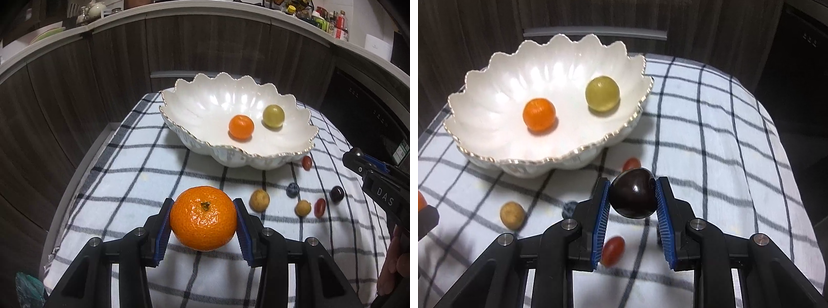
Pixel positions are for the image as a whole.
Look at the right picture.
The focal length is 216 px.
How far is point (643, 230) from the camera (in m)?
0.185
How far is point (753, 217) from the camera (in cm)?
17.6
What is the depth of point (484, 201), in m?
0.191
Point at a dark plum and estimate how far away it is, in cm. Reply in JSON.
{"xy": [633, 194], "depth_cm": 10.7}
